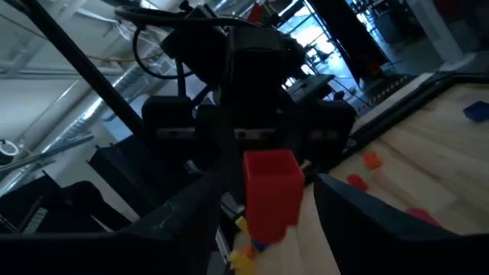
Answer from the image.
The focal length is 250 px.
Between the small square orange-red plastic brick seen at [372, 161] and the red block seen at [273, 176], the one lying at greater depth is the small square orange-red plastic brick.
